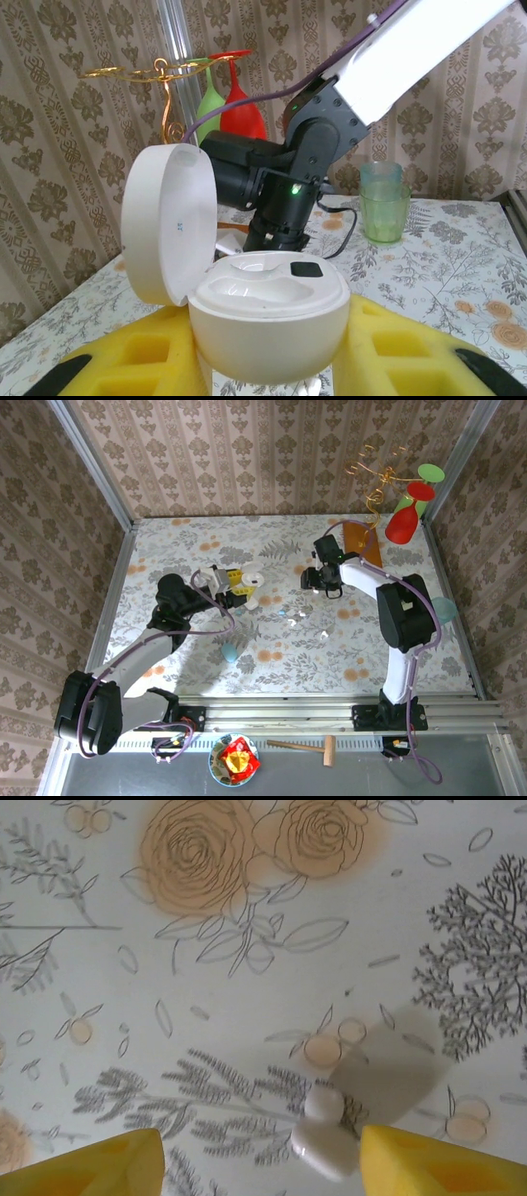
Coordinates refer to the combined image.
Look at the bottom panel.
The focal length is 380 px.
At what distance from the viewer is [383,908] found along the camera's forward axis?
11.3 centimetres

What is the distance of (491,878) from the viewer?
4.19 inches

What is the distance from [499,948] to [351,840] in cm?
5.3

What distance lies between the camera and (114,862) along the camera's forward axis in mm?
132

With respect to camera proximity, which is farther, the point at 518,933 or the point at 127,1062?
the point at 127,1062

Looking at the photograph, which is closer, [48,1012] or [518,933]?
[518,933]

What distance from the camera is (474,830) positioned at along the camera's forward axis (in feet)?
0.350

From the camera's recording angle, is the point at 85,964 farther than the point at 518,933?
Yes

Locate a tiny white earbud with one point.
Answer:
(325, 1136)

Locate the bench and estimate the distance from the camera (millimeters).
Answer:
(188, 1022), 129 millimeters

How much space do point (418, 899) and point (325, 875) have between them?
2.9 centimetres

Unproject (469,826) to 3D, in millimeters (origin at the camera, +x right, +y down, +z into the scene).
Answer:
(59, -49, 107)

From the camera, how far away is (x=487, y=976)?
0.108 meters

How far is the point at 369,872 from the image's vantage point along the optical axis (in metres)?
0.114

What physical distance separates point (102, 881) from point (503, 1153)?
0.517 feet

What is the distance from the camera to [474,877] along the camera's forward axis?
10.7cm

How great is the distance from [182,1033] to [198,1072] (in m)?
0.015

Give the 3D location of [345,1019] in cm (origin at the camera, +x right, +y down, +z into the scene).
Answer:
(2.6, 0.7, 11.8)

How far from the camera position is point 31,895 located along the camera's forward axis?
14.0cm
